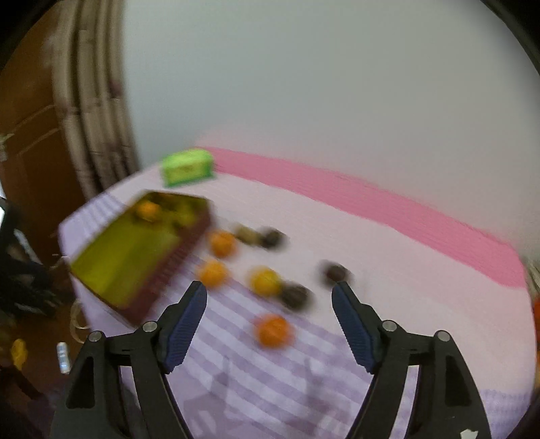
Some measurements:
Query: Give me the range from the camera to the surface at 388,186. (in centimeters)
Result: 45.9 cm
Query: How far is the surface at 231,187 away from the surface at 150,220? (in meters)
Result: 0.202 m
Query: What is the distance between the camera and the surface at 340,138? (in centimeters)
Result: 46.5 cm
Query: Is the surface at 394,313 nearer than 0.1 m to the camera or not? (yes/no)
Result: no
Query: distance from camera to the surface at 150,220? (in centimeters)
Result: 36.7 cm
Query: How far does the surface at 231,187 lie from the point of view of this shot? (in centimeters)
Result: 47.8 cm
